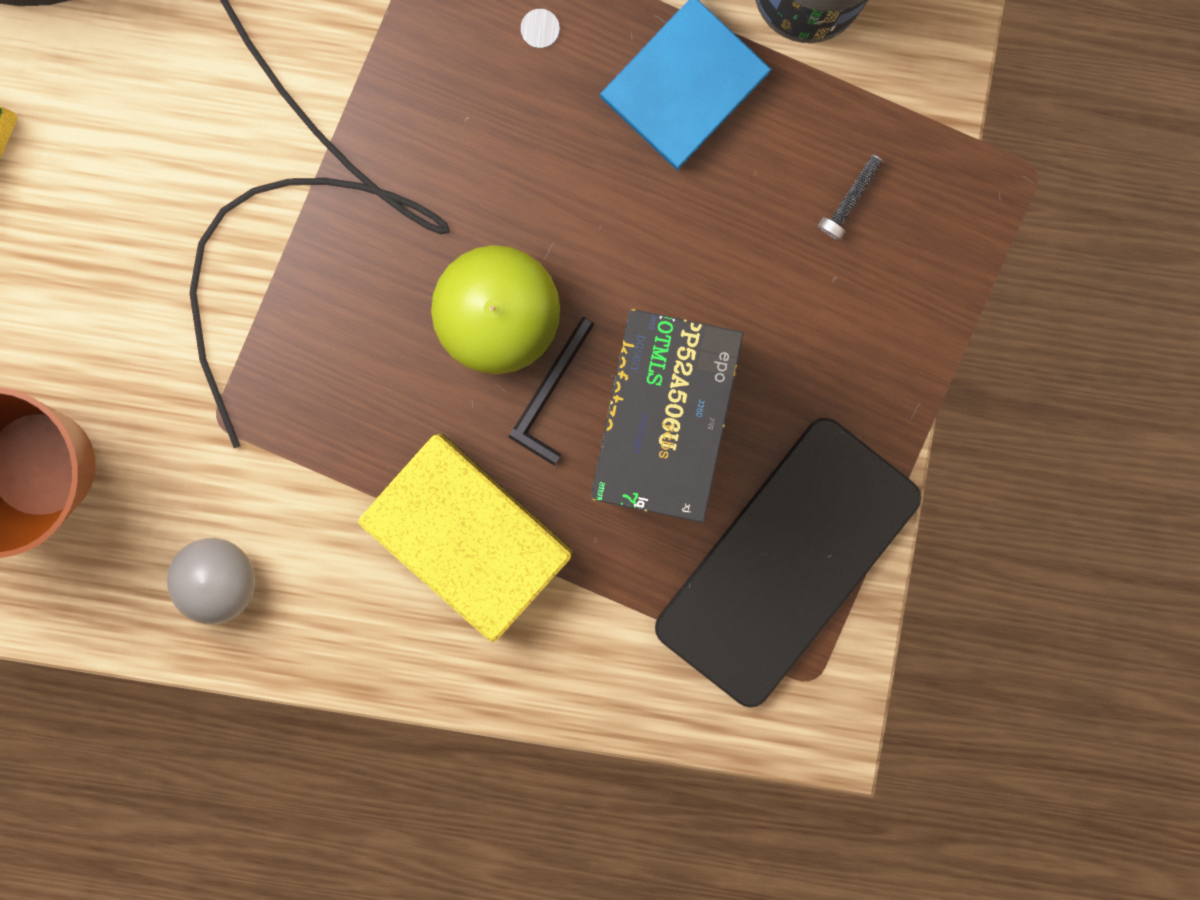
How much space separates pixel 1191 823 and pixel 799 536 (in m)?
0.873

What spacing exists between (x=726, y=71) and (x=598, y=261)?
0.127 m

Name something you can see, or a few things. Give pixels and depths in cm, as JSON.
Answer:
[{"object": "box", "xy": [685, 83], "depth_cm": 127.2}, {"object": "hex key", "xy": [546, 392], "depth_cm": 129.2}]

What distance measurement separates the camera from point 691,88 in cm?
127.2

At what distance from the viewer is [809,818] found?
201.5 cm

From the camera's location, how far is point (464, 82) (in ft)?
4.240

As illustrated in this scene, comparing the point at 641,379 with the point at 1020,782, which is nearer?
the point at 641,379

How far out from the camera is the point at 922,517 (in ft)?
6.576

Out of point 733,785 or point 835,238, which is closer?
point 835,238

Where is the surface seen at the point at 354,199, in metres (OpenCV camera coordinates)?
(-0.138, -0.141, 1.295)

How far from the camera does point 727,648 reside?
1295 mm

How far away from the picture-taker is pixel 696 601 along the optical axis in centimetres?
129.4

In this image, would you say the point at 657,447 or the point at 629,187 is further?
the point at 629,187

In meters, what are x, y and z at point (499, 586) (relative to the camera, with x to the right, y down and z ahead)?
(-0.055, 0.075, 1.266)

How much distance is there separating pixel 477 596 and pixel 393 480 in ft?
0.259

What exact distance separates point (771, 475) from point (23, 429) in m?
0.423

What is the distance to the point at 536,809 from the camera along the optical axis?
2.015 m

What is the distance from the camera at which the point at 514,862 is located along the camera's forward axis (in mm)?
2017
